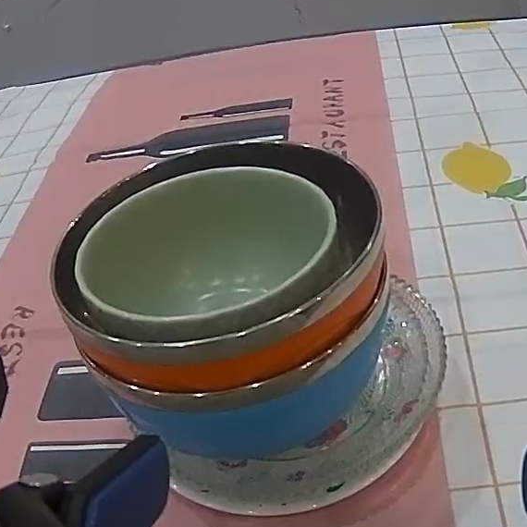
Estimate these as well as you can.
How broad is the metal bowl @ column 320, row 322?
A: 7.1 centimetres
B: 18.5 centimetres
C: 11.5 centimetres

C

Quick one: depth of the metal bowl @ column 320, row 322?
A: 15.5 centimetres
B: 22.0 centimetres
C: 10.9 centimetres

B

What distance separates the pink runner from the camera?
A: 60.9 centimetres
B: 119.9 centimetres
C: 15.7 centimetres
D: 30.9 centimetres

A

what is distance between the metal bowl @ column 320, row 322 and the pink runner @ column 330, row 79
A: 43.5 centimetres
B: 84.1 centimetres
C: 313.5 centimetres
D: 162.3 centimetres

A

